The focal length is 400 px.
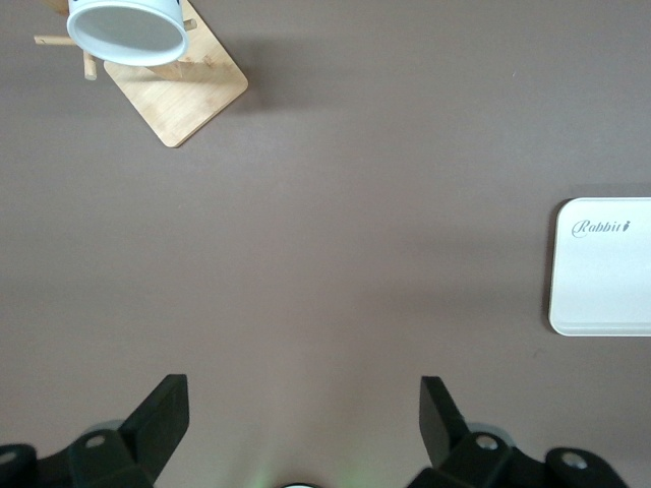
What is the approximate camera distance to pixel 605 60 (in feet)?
1.876

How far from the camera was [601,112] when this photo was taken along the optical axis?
1.913 ft

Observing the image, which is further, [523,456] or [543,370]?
[543,370]

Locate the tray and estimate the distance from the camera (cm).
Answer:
(605,267), 61.5 cm

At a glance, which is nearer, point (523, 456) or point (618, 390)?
point (523, 456)

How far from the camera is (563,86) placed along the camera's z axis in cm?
57.9

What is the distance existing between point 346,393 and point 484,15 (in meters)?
0.624

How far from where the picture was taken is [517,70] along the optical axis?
578 mm

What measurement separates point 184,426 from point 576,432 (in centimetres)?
74.3

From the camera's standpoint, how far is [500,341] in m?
0.642

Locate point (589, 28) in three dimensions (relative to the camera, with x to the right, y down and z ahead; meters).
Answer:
(0.377, -0.318, 0.566)

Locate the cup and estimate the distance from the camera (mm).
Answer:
[127, 29], 348 mm

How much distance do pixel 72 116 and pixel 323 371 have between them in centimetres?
56.9

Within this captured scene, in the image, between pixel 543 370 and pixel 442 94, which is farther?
pixel 543 370

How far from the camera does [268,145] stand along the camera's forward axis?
0.605m

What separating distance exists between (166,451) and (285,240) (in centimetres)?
50.2

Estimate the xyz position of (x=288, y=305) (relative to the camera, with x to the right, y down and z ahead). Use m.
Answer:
(-0.066, 0.093, 0.643)

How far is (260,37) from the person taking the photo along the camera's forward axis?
0.580 metres

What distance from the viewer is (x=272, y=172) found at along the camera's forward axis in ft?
2.004
